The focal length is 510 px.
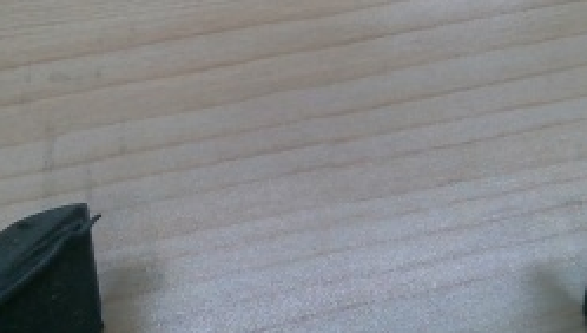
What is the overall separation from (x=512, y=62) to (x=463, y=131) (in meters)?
0.025

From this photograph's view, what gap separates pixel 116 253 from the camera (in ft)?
0.341

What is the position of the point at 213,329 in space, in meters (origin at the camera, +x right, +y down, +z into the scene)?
(-0.015, 0.031, 0.097)

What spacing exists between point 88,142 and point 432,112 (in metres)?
0.080

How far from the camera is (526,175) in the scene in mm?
112

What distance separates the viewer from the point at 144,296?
100 mm

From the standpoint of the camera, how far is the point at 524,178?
112 mm

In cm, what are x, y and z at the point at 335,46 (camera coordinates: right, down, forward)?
(1.1, -3.0, 13.0)

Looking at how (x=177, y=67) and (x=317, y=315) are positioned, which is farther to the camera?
(x=177, y=67)

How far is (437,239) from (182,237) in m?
0.053

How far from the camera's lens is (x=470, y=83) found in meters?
0.124

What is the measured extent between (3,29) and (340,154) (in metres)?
0.094

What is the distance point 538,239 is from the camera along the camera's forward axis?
0.105 meters

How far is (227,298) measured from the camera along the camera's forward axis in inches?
3.91

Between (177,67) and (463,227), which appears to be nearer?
(463,227)

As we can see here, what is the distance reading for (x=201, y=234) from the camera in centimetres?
10.6

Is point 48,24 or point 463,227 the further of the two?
point 48,24

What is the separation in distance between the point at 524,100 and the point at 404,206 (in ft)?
0.136

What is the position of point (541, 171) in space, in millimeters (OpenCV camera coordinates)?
(54, 1, 113)

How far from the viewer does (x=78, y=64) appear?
12.8 centimetres
